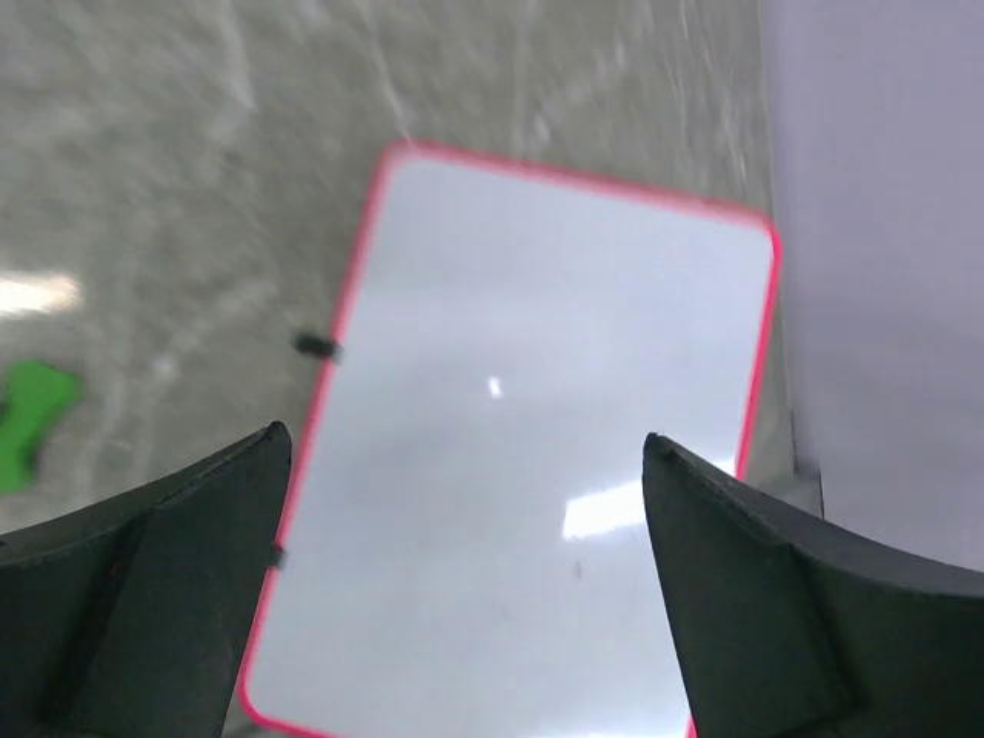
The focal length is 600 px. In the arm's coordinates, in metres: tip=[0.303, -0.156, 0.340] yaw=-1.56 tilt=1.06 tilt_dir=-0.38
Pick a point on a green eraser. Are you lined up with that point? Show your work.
Green eraser: pixel (42, 391)
Spot straight below the gripper: (225, 417)
Gap right in the image ≈ -0.105 m
Gap up in the image ≈ 0.016 m
Image right, in the arm's axes = (cos(yaw), sin(yaw)) = (cos(-1.56), sin(-1.56)) = (0.011, -1.000)
Image up, in the arm's axes = (-sin(yaw), cos(yaw)) = (1.000, 0.011)
Move = gap right * image right + gap up * image up = -0.105 * (0.011, -1.000) + 0.016 * (1.000, 0.011) = (0.015, 0.105) m
New position = tip + move = (0.303, -0.156) + (0.015, 0.105) = (0.318, -0.051) m
Length of the move = sqrt(0.015^2 + 0.105^2) = 0.106 m
Lined up (within 0.02 m)? 0.106 >= 0.02, so no
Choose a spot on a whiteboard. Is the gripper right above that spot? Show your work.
Whiteboard: pixel (534, 319)
Spot straight below the gripper: (225, 417)
Gap right in the image ≈ 0.195 m
Gap up in the image ≈ 0.075 m
Image right, in the arm's axes = (cos(yaw), sin(yaw)) = (cos(-1.56), sin(-1.56)) = (0.011, -1.000)
Image up, in the arm's axes = (-sin(yaw), cos(yaw)) = (1.000, 0.011)
Move = gap right * image right + gap up * image up = 0.195 * (0.011, -1.000) + 0.075 * (1.000, 0.011) = (0.077, -0.194) m
New position = tip + move = (0.303, -0.156) + (0.077, -0.194) = (0.380, -0.350) m
Length of the move = sqrt(0.077^2 + (-0.194)^2) = 0.209 m
Lined up (within 0.02 m)? 0.209 >= 0.02, so no
